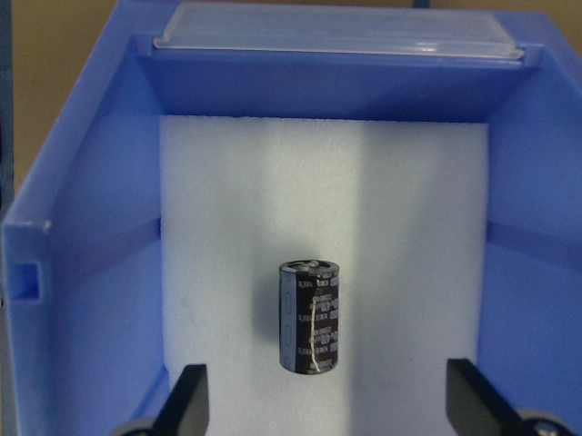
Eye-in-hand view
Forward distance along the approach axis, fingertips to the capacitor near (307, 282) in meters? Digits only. 0.041
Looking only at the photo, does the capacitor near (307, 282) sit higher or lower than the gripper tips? higher
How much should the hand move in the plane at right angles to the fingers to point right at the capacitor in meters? left: 0.005, then up: 0.025
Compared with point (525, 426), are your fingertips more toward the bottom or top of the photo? top
